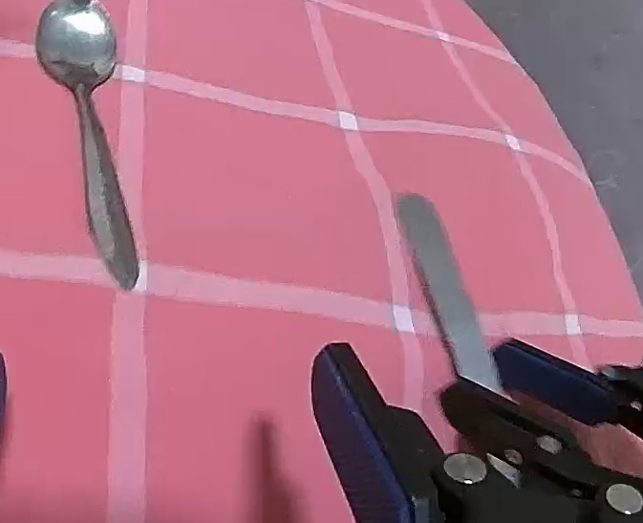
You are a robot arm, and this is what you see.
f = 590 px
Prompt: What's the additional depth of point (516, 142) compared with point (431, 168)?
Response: approx. 4.7 cm

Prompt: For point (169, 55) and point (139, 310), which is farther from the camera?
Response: point (169, 55)

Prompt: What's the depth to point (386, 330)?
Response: approx. 20.5 cm

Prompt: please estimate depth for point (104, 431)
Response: approx. 13.5 cm

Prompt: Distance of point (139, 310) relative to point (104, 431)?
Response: approx. 3.8 cm

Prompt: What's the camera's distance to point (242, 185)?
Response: approx. 21.1 cm

